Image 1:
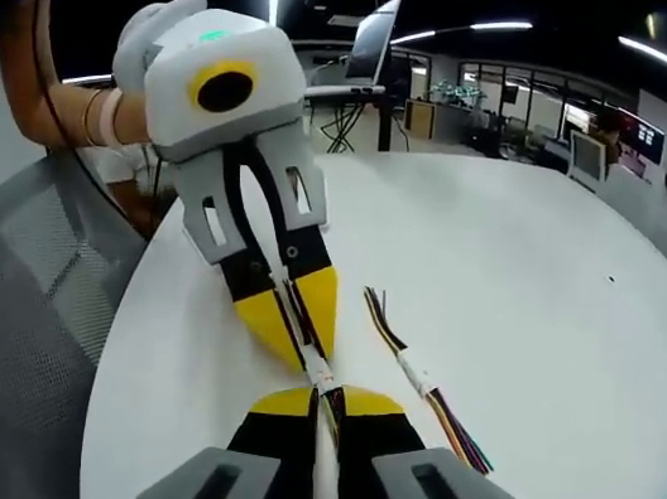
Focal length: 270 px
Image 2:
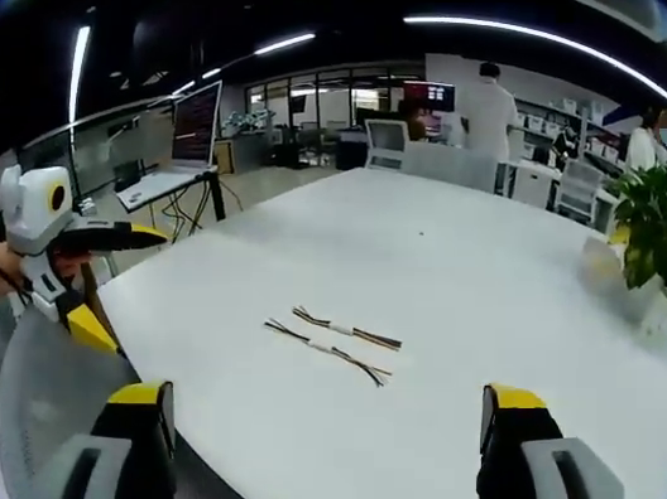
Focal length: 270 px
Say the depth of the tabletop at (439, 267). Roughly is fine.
Roughly 483 mm.

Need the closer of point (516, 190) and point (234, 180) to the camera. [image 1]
Point (234, 180).

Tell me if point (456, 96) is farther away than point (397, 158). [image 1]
Yep.

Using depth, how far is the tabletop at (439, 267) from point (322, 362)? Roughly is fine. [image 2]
Roughly 299 mm.

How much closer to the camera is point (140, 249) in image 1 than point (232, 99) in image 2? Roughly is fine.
5079 mm.

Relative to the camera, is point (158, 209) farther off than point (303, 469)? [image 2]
Yep.

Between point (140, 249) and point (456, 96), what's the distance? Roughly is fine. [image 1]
Roughly 5742 mm.

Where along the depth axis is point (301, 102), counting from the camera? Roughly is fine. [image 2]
Roughly 4569 mm.

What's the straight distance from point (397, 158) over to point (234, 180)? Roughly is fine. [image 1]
Roughly 493 mm.

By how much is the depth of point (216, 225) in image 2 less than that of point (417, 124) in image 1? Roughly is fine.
3794 mm.

